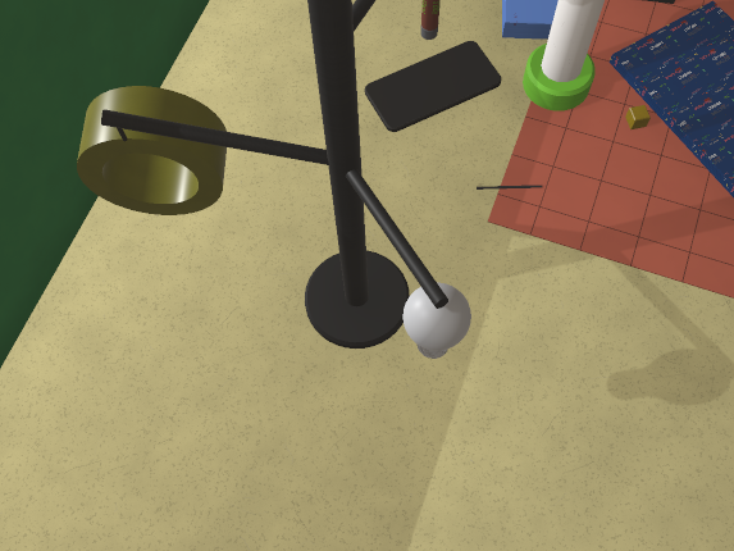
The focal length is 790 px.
**Am I right that the cube at (638,117) is closer to the camera than the bulb at (437,322), or not?
A. Yes B. No**
B. No

**Which lies at the greater depth: pixel (378,281) or the box at (528,8)?
A. pixel (378,281) B. the box at (528,8)**
B. the box at (528,8)

**If you measured from the camera, how much farther would pixel (504,231) be than pixel (342,64)?
A. 0.390 meters B. 0.679 meters C. 0.224 meters**
A. 0.390 meters

**Estimate the camera's range to pixel (691,149).
A. 0.917 meters B. 1.667 meters C. 3.032 meters D. 5.515 meters**
A. 0.917 meters

**So how far away from us is pixel (429,370) in this picture?
A. 1.619 meters B. 3.214 meters C. 0.815 meters**
C. 0.815 meters

**Which of pixel (565,114) and pixel (197,137) is at the greater distance from the camera?
A. pixel (197,137) B. pixel (565,114)**
B. pixel (565,114)

**Distance between the box at (528,8) and the cube at (638,117) please
A. 0.194 meters B. 0.281 meters**
A. 0.194 meters

